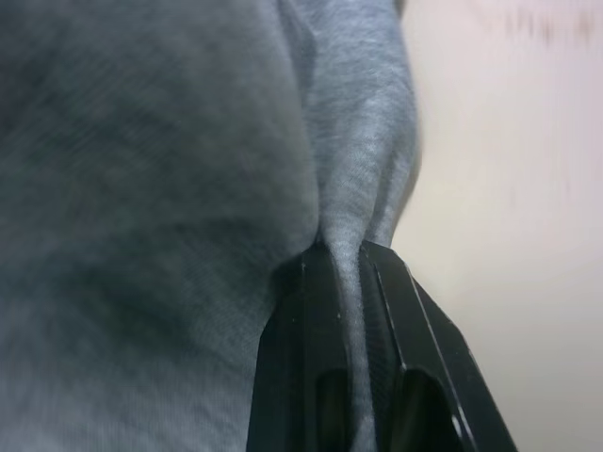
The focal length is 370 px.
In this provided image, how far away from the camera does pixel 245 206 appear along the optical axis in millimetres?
75

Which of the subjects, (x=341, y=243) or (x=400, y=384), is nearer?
(x=400, y=384)

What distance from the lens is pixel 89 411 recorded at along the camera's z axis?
0.235 ft

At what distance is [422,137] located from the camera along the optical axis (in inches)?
4.17

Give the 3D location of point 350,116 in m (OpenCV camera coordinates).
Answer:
(0.013, -0.029, 0.098)

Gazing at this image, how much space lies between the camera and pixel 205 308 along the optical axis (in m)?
0.08

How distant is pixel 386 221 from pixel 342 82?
0.04 m

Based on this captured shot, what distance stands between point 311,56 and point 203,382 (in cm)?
9.0

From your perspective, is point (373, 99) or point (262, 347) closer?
point (262, 347)

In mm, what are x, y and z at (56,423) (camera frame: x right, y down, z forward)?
(-46, 37, 69)

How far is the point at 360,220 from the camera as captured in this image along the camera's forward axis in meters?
0.09

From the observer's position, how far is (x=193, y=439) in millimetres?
79

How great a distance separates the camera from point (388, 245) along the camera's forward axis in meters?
0.10

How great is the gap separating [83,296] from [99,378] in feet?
0.06

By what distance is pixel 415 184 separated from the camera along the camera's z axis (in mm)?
104

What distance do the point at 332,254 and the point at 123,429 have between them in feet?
0.18

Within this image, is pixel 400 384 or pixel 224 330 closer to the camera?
pixel 400 384

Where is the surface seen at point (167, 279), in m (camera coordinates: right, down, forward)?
(-0.027, 0.011, 0.076)

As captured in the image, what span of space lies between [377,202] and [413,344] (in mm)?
44

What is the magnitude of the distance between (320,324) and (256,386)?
0.01m

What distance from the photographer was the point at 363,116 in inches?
3.83
